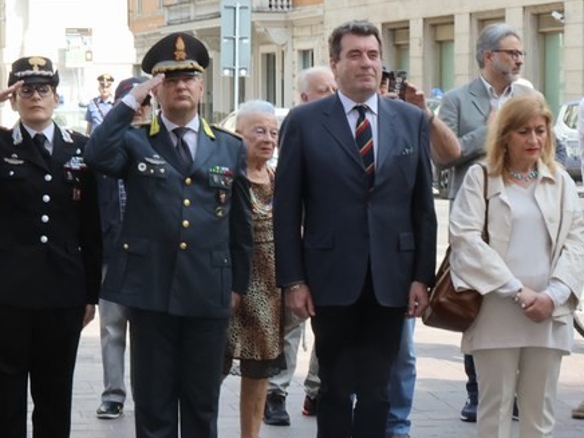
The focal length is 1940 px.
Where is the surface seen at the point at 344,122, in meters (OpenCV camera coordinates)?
(0.21, -0.39, 7.88)

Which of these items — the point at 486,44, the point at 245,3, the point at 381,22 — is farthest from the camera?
the point at 381,22

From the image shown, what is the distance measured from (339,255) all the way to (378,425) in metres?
0.72

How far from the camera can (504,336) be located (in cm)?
792

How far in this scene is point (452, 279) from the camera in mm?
7935

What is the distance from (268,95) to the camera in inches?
2449

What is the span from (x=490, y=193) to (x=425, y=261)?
393mm

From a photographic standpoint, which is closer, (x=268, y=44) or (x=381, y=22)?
(x=381, y=22)

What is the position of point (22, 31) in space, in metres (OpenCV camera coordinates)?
(-3.95, -2.75, 28.44)

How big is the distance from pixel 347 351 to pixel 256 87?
178 feet

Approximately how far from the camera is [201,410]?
7.84 meters

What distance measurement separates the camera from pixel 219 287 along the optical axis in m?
7.78

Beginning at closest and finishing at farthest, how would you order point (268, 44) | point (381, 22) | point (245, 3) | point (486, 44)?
point (486, 44)
point (245, 3)
point (381, 22)
point (268, 44)

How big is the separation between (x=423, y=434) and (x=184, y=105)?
322 cm

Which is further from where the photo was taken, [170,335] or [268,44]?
[268,44]

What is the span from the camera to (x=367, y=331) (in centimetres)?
789

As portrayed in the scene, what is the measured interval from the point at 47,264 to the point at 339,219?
3.88 ft

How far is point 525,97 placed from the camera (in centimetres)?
807

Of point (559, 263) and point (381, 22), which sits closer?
point (559, 263)

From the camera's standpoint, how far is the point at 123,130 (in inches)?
302

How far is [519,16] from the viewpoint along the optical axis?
41044 mm

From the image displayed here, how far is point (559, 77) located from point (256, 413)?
3187cm

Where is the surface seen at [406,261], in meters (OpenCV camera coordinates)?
(0.46, 0.17, 7.85)
